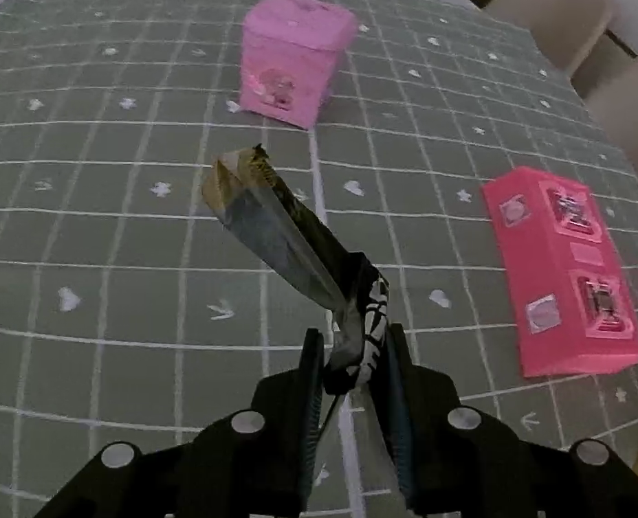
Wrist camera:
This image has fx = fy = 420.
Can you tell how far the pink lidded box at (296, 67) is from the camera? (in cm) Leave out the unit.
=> 29.1
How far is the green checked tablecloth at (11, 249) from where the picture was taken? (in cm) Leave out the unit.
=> 23.4
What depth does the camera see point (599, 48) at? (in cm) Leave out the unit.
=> 95.2
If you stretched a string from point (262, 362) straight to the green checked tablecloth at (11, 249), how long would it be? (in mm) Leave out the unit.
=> 191
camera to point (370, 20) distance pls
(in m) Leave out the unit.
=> 0.499
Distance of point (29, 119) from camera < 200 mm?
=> no
